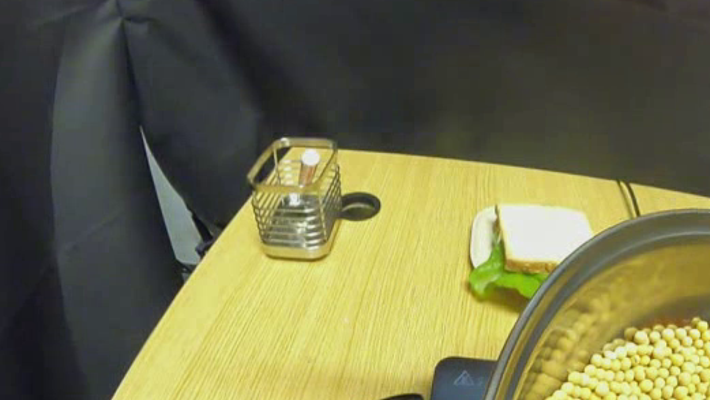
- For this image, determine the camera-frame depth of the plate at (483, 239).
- Its depth is about 0.406 m.
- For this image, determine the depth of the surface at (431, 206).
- Its depth is about 0.480 m.
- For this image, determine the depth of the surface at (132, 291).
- Its depth is about 0.602 m.
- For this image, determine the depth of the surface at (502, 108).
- Its depth is about 0.559 m.
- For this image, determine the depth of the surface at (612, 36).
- Its depth is about 0.449 m.
